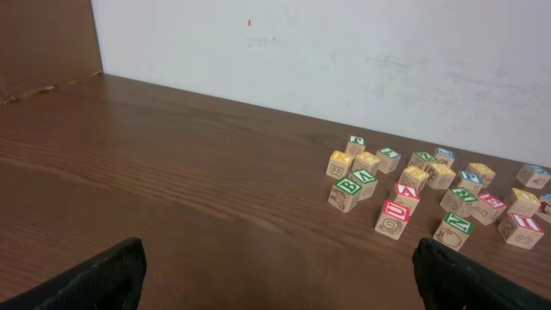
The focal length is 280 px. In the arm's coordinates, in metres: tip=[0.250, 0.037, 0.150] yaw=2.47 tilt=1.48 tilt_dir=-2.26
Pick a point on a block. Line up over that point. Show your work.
Block: pixel (519, 228)
Going straight down, the gripper lands: below the image
Error right in the image ≈ 0.328 m
Error up in the image ≈ 0.184 m
Image right, in the arm's axes = (cos(yaw), sin(yaw)) = (cos(2.47), sin(2.47)) = (-0.783, 0.622)
Image up, in the arm's axes = (-sin(yaw), cos(yaw)) = (-0.622, -0.783)
Move = error right * image right + error up * image up = 0.328 * (-0.783, 0.622) + 0.184 * (-0.622, -0.783) = (-0.371, 0.060) m
New position = tip + move = (0.250, 0.037) + (-0.371, 0.060) = (-0.121, 0.097) m
Length of the move = sqrt((-0.371)^2 + 0.060^2) = 0.376 m
Lined up to begin with (within 0.02 m)? 0.376 >= 0.02, so no
